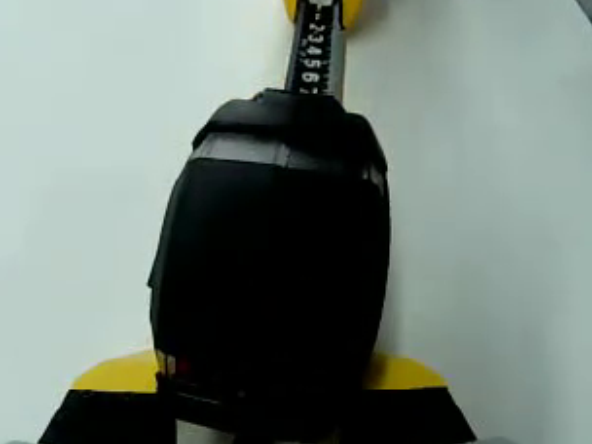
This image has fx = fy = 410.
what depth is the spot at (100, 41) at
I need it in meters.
Roughly 0.221 metres.
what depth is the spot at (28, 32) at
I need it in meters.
Roughly 0.229 metres.
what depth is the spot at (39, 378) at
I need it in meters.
Roughly 0.130 metres.
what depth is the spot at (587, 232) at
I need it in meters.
Roughly 0.169 metres.
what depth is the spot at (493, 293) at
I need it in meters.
Roughly 0.156 metres.
